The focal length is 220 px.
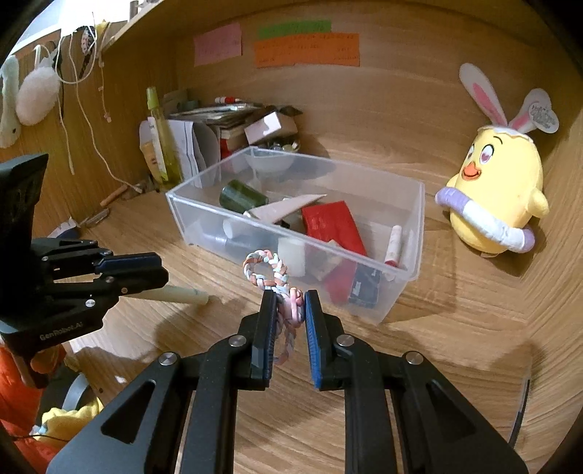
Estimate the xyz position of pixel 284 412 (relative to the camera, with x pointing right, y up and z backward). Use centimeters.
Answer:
(-0.2, -12.4, -13.1)

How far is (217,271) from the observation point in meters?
0.243

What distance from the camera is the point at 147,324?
0.187 meters

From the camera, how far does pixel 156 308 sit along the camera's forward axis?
203mm

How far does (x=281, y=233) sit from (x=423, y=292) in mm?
163

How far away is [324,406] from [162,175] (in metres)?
0.468

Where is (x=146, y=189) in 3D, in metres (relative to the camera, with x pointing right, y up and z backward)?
(-0.309, 0.117, -0.416)

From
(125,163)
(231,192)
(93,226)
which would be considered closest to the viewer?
(231,192)

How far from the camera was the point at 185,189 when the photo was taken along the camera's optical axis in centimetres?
24.4

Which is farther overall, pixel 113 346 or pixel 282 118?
pixel 282 118

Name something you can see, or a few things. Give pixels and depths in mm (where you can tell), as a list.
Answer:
- clear plastic bin (412, 225)
- red box (331, 222): 253 mm

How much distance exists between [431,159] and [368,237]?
20.2 cm

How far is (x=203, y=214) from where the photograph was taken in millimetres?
213

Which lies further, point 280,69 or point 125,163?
point 125,163

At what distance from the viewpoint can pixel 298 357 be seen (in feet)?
0.542

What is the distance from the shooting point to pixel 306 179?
1.020 ft

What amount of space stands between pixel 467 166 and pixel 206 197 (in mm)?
350

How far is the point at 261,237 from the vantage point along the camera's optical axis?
187 mm
